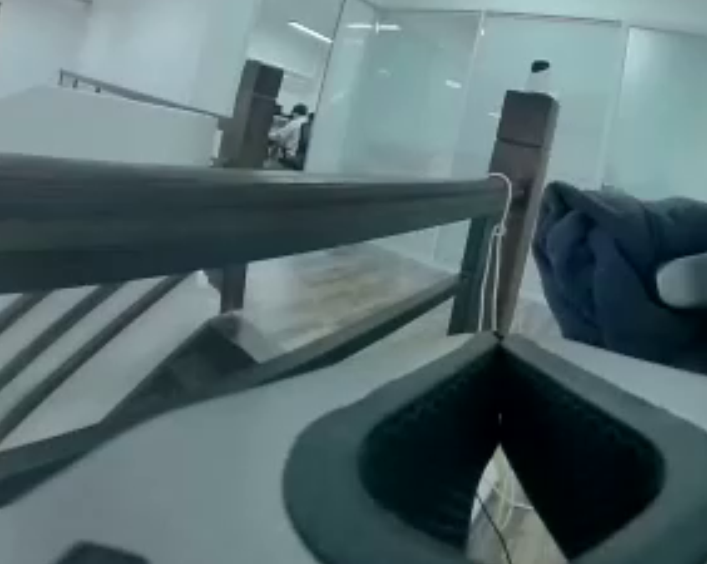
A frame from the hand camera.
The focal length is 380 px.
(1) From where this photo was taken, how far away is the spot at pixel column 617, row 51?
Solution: around 184.1 cm
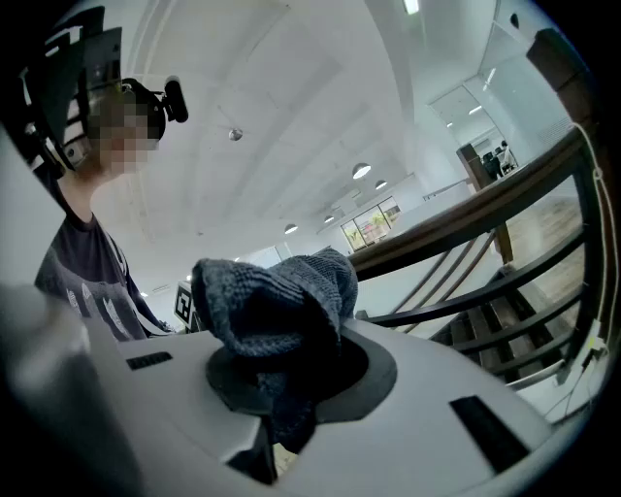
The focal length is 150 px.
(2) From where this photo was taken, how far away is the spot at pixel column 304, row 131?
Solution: around 281.9 cm
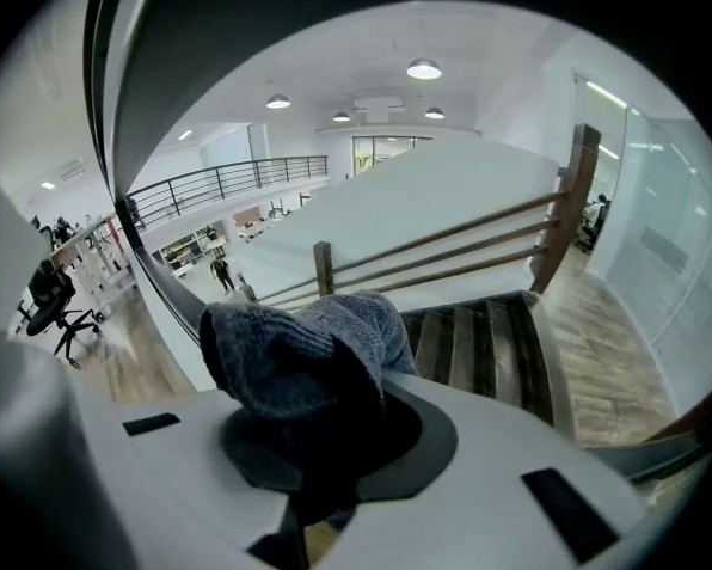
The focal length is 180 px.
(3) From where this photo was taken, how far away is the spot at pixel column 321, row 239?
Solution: around 188.5 cm
